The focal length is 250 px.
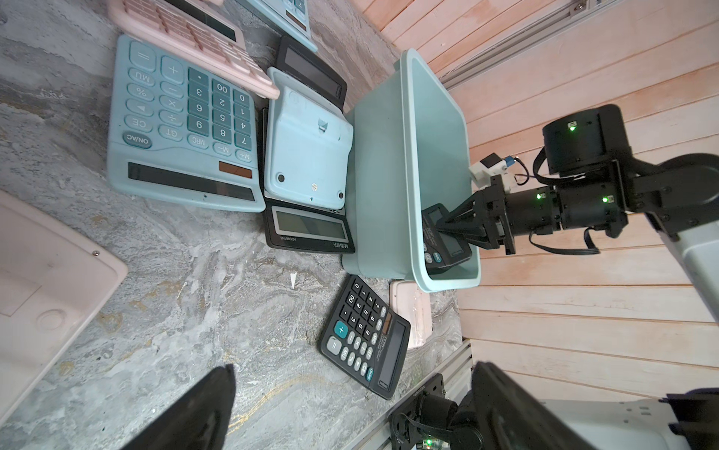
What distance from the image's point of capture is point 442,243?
0.368 m

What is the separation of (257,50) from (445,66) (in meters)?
0.607

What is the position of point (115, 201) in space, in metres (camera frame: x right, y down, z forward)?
(-0.192, -0.022, 0.204)

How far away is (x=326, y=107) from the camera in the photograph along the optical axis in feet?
1.057

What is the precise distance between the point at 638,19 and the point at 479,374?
32.46 inches

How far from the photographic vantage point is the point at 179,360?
220mm

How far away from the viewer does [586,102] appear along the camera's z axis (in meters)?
0.575

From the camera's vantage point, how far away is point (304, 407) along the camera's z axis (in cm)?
30.5

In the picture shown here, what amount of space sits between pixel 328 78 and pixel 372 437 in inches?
19.78

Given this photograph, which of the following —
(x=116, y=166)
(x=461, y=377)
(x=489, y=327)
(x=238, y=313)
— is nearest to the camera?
(x=116, y=166)

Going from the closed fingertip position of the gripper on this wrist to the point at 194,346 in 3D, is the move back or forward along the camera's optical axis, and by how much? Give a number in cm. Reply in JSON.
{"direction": "forward", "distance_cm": 13.4}

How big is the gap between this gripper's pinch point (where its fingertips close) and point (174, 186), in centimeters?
19.4

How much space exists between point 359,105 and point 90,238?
1.054ft

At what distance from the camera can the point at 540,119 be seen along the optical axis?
2.073ft

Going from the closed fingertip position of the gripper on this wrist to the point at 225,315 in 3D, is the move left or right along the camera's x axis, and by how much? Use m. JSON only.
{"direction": "left", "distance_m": 0.127}

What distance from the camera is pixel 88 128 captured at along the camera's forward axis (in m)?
0.197

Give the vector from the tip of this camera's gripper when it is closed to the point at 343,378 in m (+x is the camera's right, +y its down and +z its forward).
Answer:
(-0.013, 0.146, 0.262)

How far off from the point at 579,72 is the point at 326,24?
59.0cm

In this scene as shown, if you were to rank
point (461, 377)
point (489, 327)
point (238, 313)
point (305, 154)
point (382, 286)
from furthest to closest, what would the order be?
1. point (489, 327)
2. point (461, 377)
3. point (382, 286)
4. point (305, 154)
5. point (238, 313)

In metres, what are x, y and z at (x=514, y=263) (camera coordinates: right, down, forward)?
(0.422, 0.081, 0.657)

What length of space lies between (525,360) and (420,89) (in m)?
0.672

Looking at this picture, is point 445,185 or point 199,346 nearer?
point 199,346

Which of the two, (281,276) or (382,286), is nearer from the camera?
(281,276)

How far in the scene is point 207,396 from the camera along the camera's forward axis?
82mm

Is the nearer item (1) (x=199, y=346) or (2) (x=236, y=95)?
(1) (x=199, y=346)

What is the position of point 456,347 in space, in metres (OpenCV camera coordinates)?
(0.265, 0.280, 0.645)

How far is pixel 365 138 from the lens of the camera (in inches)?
13.79
